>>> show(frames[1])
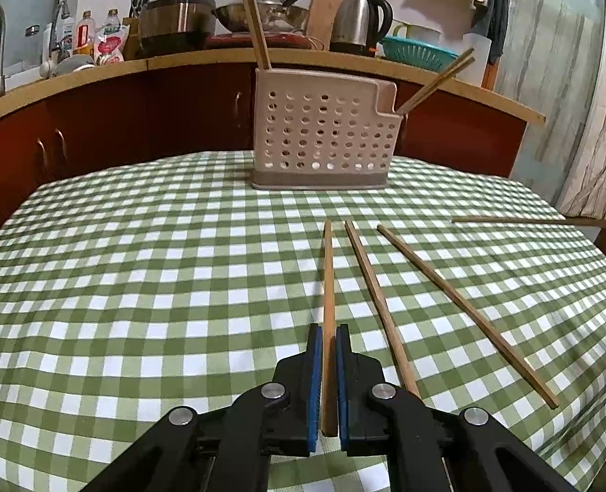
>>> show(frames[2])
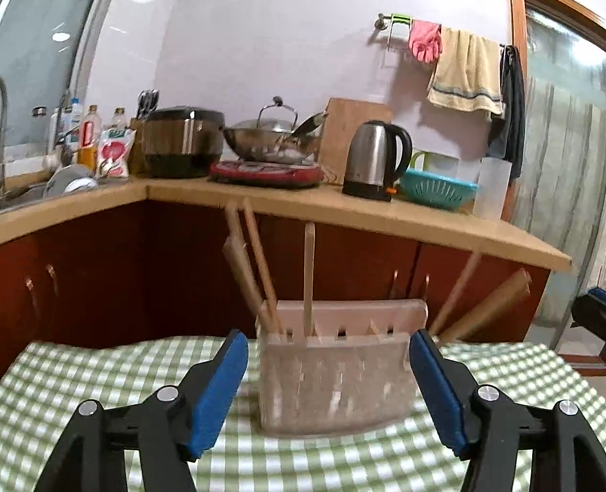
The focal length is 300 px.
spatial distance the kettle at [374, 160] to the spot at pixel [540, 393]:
69.0cm
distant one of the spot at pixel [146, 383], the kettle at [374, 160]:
The kettle at [374, 160]
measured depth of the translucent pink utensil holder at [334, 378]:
25.0cm
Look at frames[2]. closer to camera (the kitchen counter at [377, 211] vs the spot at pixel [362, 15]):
The kitchen counter at [377, 211]
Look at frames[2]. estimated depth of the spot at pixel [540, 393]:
32.5cm
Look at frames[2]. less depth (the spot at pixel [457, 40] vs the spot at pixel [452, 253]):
The spot at pixel [452, 253]
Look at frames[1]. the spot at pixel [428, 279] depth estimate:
24.2cm
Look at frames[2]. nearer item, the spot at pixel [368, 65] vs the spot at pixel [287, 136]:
The spot at pixel [287, 136]
